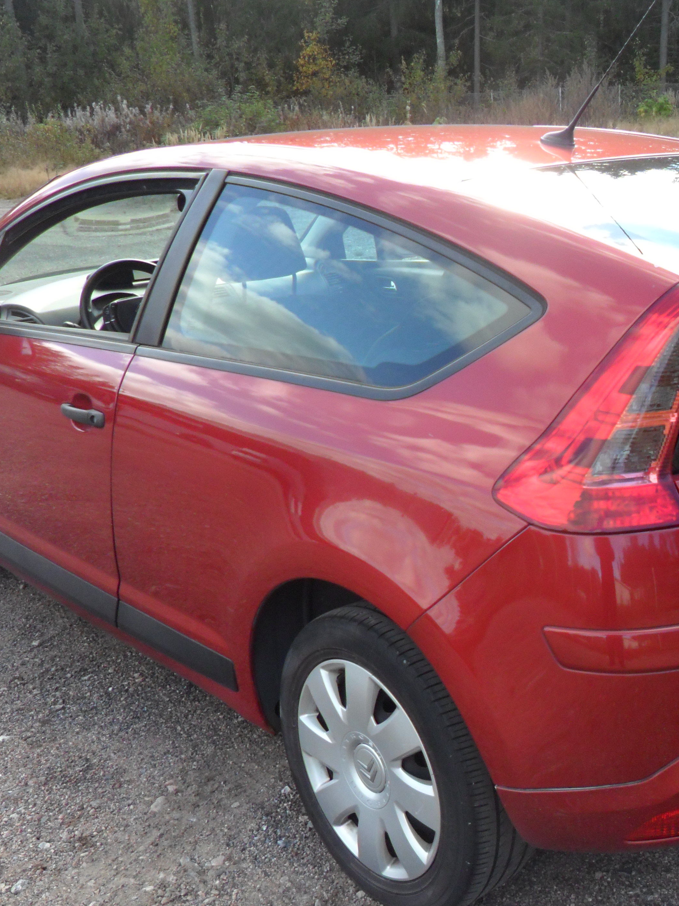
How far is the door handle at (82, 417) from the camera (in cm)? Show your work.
Endpoints: (60, 410), (105, 421)
True size ≈ 11.2 cm
Size in the image = sqrt((105 - 60)^2 + (421 - 410)^2) = 46 px
Focal length ≈ 1090 px
Depth = focal length * true size / size in the image = 1090 * 11.2 / 46 = 265.4 cm
